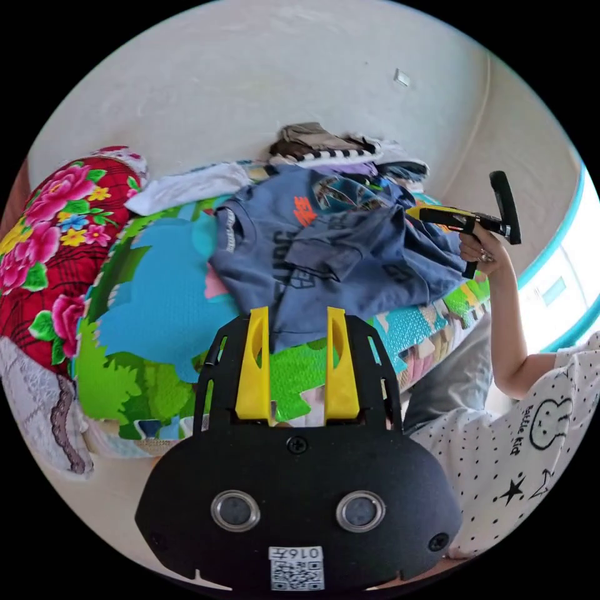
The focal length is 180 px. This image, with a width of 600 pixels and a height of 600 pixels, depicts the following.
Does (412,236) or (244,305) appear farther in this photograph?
(412,236)

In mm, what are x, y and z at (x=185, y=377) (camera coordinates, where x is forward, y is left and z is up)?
(181, 146, -89)

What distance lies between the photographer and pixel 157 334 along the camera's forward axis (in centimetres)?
19.8

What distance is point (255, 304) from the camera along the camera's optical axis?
8.88 inches

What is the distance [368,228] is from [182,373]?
1.264 ft

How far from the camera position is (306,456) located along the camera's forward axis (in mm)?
42

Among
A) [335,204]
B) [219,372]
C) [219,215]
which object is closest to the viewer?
[219,372]

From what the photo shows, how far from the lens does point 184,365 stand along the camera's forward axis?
0.188 meters

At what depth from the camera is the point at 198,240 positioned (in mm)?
312

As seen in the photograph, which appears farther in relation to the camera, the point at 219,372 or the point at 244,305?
the point at 244,305

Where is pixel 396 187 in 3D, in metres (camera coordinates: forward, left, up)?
(0.508, -0.350, 0.442)

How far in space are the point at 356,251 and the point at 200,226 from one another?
0.344 metres

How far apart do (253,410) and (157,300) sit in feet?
0.897

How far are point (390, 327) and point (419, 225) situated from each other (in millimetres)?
292

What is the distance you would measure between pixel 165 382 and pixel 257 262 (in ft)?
0.744

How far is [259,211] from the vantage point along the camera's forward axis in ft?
1.170

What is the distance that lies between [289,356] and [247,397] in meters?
0.150

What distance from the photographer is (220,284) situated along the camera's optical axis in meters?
0.260

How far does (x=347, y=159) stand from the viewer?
1.742 feet

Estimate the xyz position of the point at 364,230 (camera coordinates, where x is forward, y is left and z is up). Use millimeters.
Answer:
(308, -118, 145)

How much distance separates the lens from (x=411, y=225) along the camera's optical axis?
0.336 meters

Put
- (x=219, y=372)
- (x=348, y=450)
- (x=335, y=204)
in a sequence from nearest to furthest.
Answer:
(x=348, y=450) → (x=219, y=372) → (x=335, y=204)
